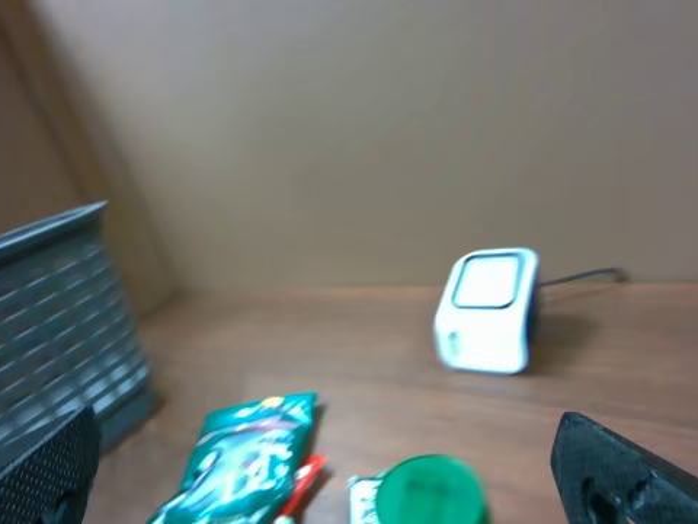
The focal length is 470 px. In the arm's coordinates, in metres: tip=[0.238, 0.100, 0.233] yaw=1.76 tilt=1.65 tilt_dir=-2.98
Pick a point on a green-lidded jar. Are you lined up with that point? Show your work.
Green-lidded jar: pixel (429, 494)
Going straight down, the gripper lands: below the picture
Gap right in the picture ~ 0.009 m
Gap up in the picture ~ 0.135 m
Picture right, in the arm's axes = (cos(yaw), sin(yaw)) = (cos(1.76), sin(1.76)) = (-0.188, 0.982)
Picture up, in the arm's axes = (-sin(yaw), cos(yaw)) = (-0.982, -0.188)
Move = gap right * picture right + gap up * picture up = 0.009 * (-0.188, 0.982) + 0.135 * (-0.982, -0.188) = (-0.134, -0.017) m
Target = tip + move = (0.238, 0.100) + (-0.134, -0.017) = (0.104, 0.083) m
Distance to move = sqrt((-0.134)**2 + (-0.017)**2) = 0.135 m
Lined up (within 0.02 m)? 0.135 >= 0.02, so no
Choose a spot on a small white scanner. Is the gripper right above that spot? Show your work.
Small white scanner: pixel (487, 307)
Going straight down, the gripper lands: below the picture
Gap right in the picture ~ 0.110 m
Gap up in the picture ~ 0.362 m
Picture right, in the arm's axes = (cos(yaw), sin(yaw)) = (cos(1.76), sin(1.76)) = (-0.188, 0.982)
Picture up, in the arm's axes = (-sin(yaw), cos(yaw)) = (-0.982, -0.188)
Move = gap right * picture right + gap up * picture up = 0.110 * (-0.188, 0.982) + 0.362 * (-0.982, -0.188) = (-0.376, 0.040) m
Target = tip + move = (0.238, 0.100) + (-0.376, 0.040) = (-0.138, 0.140) m
Distance to move = sqrt((-0.376)**2 + 0.040**2) = 0.378 m
Lined up (within 0.02 m)? 0.378 >= 0.02, so no
